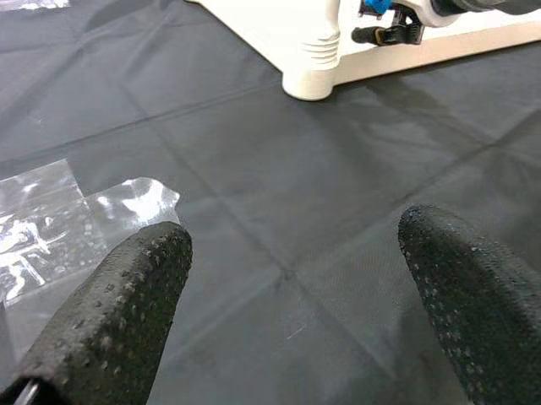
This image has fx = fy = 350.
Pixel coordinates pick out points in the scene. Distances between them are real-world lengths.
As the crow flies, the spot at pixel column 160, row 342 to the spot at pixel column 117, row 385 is 1.6 centimeters.
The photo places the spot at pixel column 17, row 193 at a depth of 24.1 centimeters.
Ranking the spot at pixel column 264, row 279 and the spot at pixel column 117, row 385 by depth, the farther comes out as the spot at pixel column 264, row 279.
